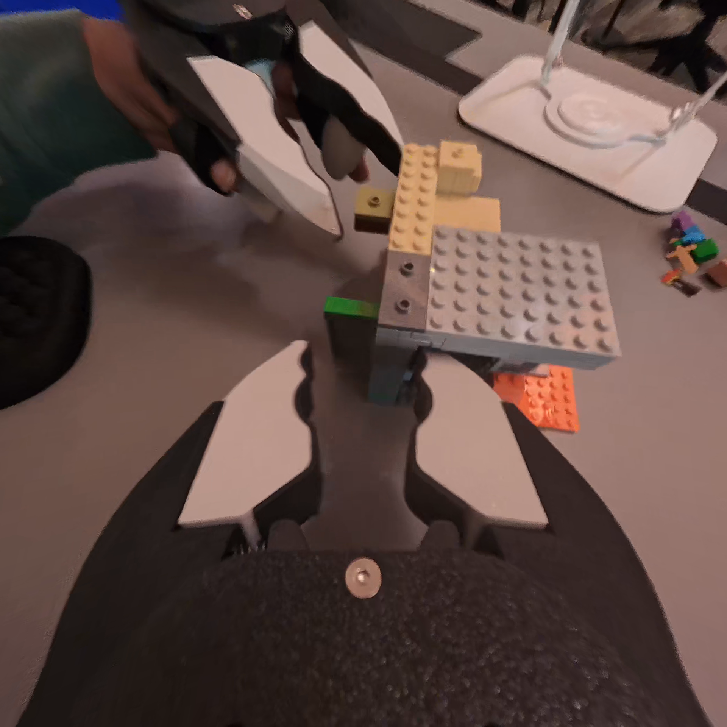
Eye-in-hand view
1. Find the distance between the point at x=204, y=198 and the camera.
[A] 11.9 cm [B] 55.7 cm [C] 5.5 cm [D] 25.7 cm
[D]
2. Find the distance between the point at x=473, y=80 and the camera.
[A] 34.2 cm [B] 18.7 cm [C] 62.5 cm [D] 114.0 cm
[A]
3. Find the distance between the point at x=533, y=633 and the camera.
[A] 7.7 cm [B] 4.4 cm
[B]
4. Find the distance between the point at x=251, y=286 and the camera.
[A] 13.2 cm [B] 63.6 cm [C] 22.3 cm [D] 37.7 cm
[C]
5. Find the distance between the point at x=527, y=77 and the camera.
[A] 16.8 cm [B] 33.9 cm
[B]
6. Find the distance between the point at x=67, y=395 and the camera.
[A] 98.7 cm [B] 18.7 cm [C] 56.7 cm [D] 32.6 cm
[B]
